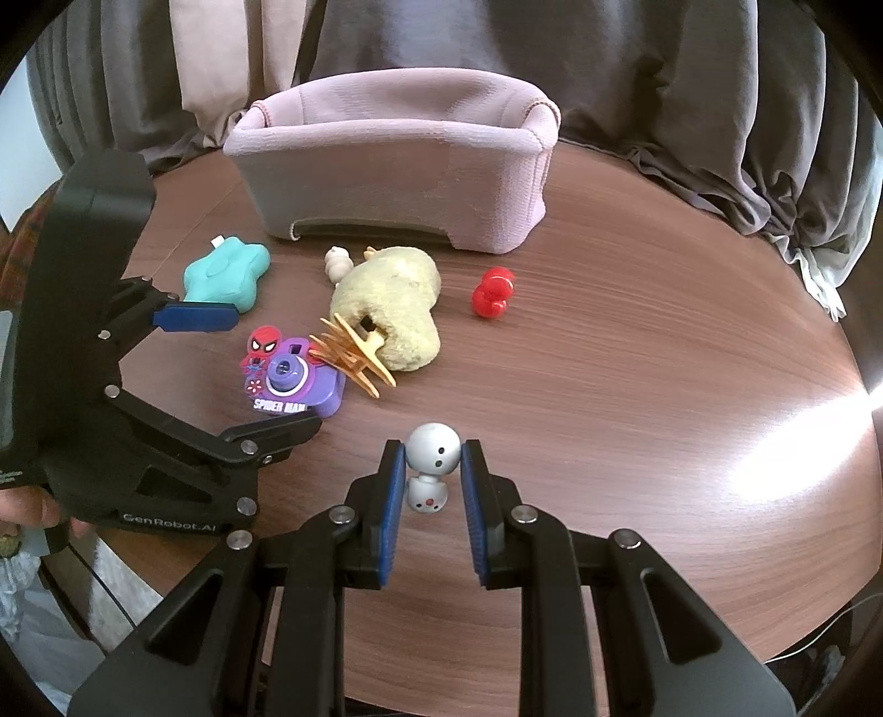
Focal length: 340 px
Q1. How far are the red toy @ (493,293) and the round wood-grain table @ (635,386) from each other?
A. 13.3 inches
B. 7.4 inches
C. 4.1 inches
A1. C

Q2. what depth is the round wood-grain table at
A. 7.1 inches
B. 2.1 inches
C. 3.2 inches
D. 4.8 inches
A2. A

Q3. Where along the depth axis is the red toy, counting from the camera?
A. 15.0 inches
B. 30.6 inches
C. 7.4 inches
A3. C

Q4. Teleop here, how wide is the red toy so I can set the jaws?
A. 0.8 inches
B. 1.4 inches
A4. A

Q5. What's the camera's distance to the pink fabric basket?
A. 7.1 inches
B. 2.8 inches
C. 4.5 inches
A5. A

